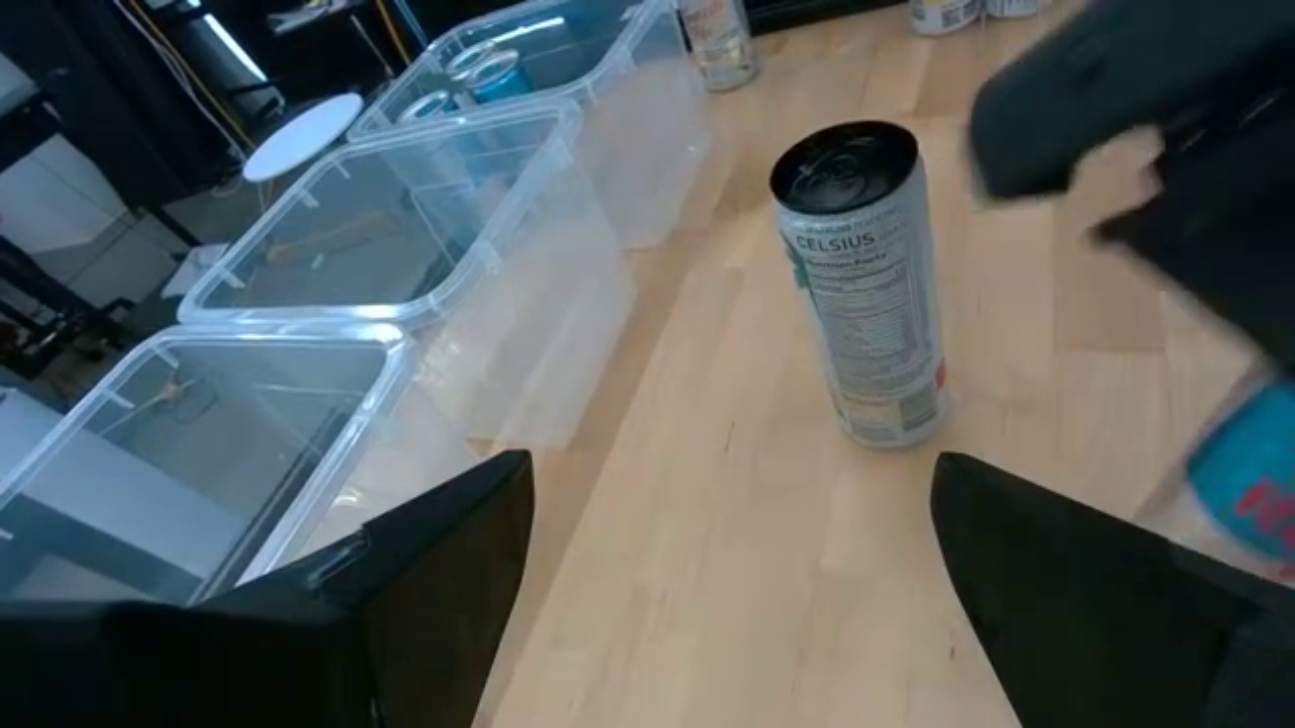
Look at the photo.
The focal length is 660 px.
Side to side, the width of the dark-topped can is about 52 mm.
